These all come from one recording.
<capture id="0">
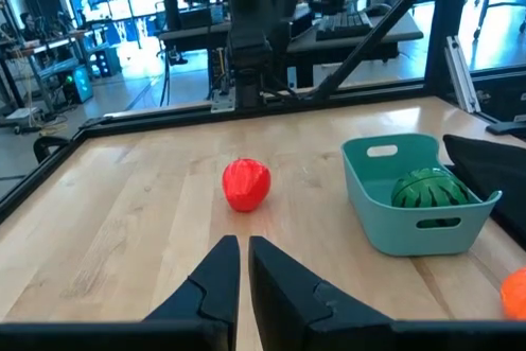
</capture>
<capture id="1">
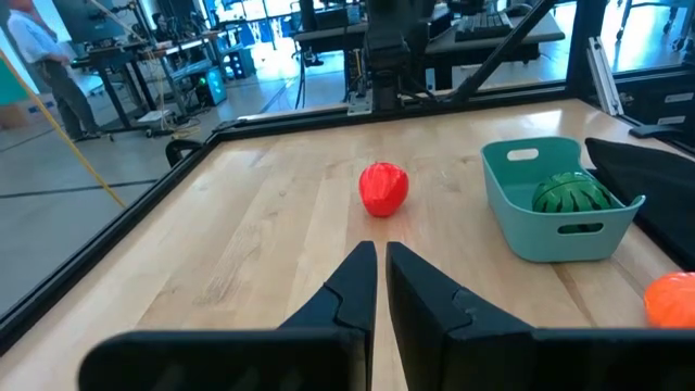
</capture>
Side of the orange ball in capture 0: right.
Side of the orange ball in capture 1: right.
